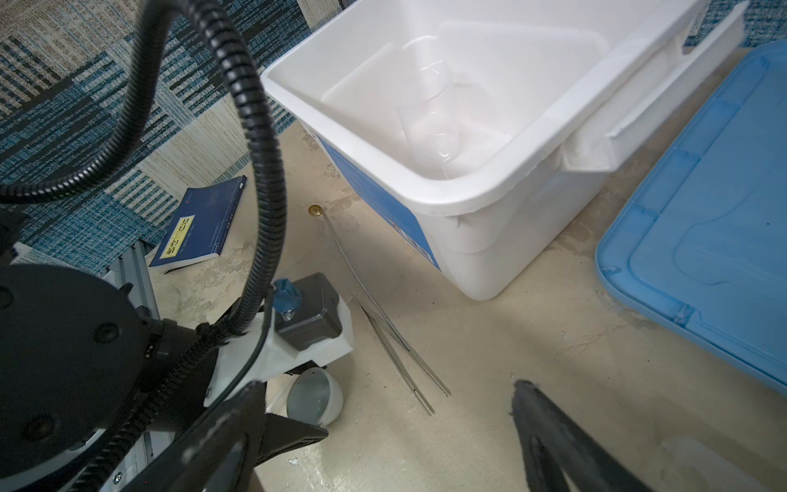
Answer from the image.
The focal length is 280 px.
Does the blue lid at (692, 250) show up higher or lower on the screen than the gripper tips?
higher
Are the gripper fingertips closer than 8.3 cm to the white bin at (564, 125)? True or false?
false
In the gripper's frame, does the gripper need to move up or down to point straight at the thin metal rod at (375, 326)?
down
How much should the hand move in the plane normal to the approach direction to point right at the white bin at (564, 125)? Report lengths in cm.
right: 8 cm; up: 8 cm
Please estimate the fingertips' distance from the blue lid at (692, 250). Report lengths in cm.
28 cm
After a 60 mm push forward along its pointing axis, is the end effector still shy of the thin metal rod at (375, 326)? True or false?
true
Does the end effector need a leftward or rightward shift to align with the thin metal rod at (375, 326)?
left
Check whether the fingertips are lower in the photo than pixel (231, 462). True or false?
false
